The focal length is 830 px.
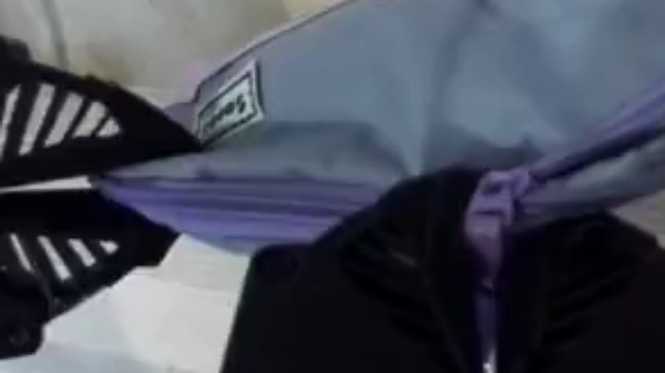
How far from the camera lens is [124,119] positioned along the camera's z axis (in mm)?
253

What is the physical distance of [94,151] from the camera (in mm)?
251

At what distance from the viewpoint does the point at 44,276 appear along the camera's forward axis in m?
0.256

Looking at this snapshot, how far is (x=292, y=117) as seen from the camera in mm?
243

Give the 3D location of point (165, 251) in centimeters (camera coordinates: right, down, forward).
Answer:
(-5.0, 2.0, 27.1)

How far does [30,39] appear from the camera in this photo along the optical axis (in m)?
0.382

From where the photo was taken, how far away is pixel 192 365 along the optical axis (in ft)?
1.353

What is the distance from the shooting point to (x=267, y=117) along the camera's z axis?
0.247 m

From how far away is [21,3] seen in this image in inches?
14.84

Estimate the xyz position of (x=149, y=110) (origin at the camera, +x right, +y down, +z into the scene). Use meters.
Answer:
(-0.052, -0.023, 0.256)

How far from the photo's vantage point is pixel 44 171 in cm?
24.9

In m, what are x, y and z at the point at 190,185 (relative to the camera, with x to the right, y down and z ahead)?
(-0.038, -0.001, 0.243)
